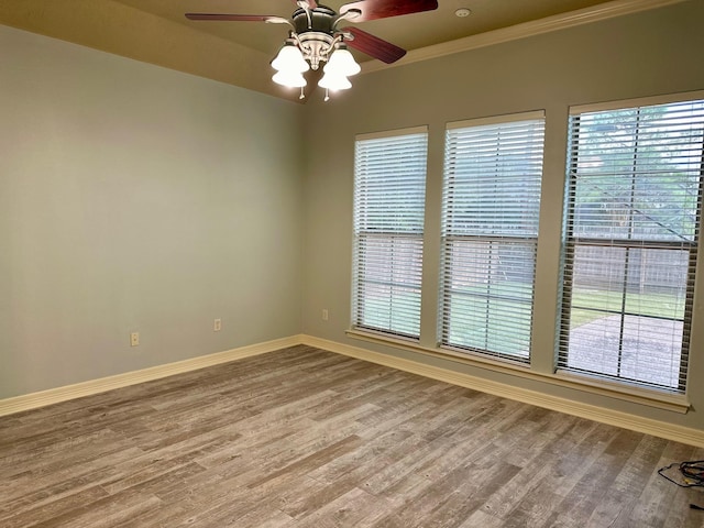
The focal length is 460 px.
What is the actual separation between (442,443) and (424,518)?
82 cm

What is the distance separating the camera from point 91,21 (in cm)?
338

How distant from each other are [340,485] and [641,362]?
2342 millimetres

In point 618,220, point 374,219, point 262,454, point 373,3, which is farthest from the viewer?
point 374,219

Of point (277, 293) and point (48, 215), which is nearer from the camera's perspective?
point (48, 215)

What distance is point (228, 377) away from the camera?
4176 millimetres

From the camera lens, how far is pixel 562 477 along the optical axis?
2.60 metres

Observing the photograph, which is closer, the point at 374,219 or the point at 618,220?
the point at 618,220

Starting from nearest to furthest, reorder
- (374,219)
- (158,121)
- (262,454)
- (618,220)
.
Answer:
(262,454) → (618,220) → (158,121) → (374,219)

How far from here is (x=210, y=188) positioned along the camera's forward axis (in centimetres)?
444

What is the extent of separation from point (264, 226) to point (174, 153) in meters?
1.20

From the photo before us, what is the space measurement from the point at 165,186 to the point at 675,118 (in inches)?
157

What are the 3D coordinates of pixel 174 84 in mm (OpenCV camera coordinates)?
(-1580, -1599, 4074)

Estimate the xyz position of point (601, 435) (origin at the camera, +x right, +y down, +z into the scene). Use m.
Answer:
(1.73, 1.19, 3.18)

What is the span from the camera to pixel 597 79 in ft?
10.9

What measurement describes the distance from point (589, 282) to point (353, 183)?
2.48m

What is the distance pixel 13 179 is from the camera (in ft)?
10.7

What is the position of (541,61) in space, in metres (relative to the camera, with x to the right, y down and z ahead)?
(1.48, -1.59, 3.58)

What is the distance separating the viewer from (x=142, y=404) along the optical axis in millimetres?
3521

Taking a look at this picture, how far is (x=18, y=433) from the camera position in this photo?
2.98 meters

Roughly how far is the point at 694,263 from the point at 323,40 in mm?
2772

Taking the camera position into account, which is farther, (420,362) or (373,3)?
(420,362)

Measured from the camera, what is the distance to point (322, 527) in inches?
83.3
